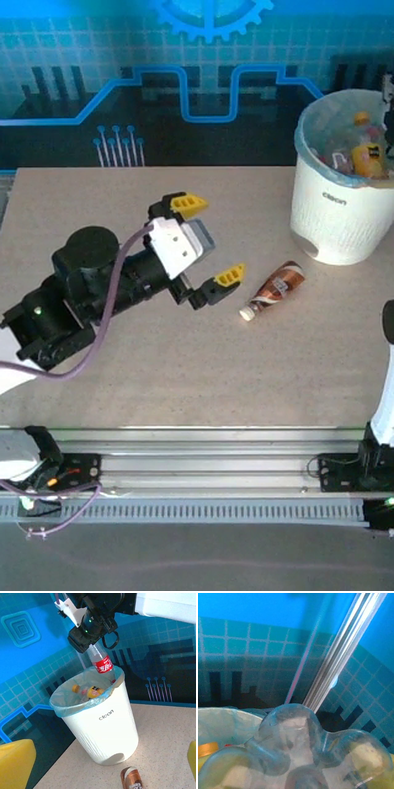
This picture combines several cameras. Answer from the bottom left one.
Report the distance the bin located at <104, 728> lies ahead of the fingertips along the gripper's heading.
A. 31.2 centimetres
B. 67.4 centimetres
A.

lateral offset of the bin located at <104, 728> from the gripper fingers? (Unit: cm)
Left 1.8 centimetres.

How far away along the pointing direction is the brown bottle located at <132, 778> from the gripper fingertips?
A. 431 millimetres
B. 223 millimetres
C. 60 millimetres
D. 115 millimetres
B.

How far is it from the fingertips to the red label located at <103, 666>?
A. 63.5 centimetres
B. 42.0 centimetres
B.

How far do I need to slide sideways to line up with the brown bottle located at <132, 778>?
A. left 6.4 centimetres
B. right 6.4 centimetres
B.

